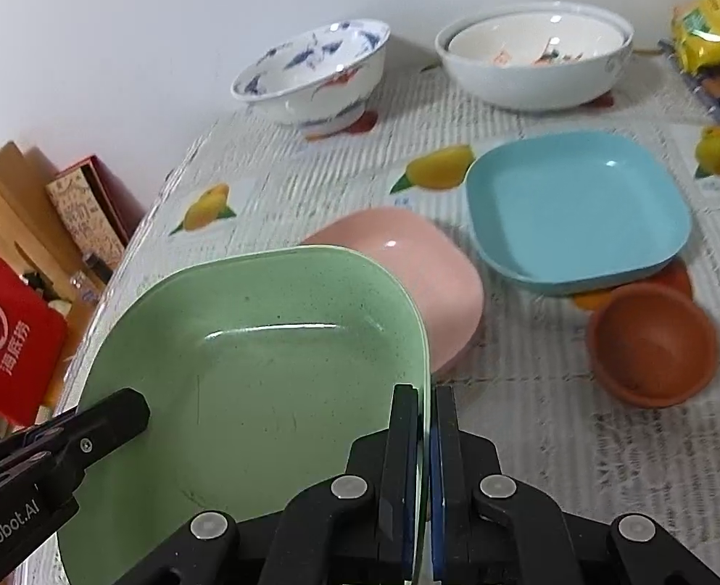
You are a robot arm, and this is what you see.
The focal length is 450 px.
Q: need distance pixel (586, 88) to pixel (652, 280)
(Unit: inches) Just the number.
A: 7.4
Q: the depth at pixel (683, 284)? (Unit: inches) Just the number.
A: 8.6
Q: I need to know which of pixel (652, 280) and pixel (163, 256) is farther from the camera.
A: pixel (163, 256)
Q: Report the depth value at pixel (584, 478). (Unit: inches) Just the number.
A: 7.2
